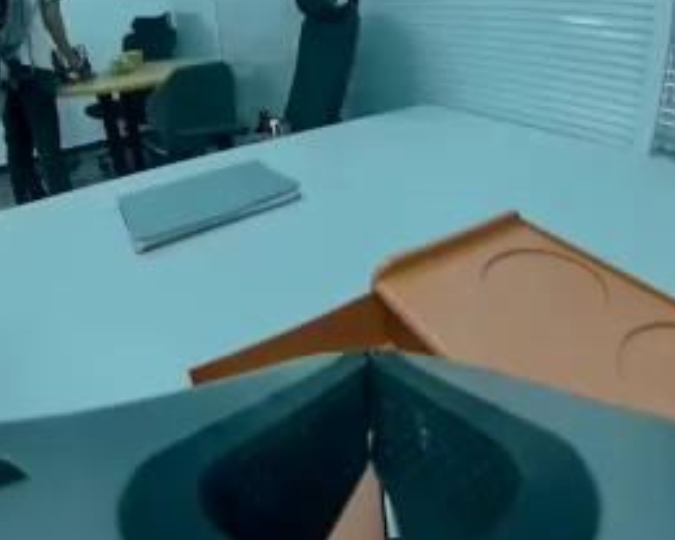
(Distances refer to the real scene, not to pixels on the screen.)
How far is it from pixel [172, 86] over to pixel [263, 463]? A rough figure will do. Use a full sentence.
Answer:
The direct distance between pixel [172, 86] and pixel [263, 463] works out to 70 inches.
What's the depth to pixel [84, 294]? A rough figure will do. Use a full sentence.
Answer:
In this image, the depth of pixel [84, 294] is roughly 15 inches.
In this picture, how far from the camera is pixel [263, 463]? A rough figure will do. Use a full sentence.
Answer:
Seen from the camera, pixel [263, 463] lies at a depth of 3 inches.
Tell me the distance from the viewpoint to pixel [481, 27]. A rough figure will do. Tell me briefly.
Answer:
The camera sees pixel [481, 27] at a depth of 29 inches.
Which has the lower depth value, pixel [421, 94] or pixel [172, 86]? Use a full sentence.
Answer:
Between pixel [421, 94] and pixel [172, 86], the one more in the foreground is pixel [421, 94].
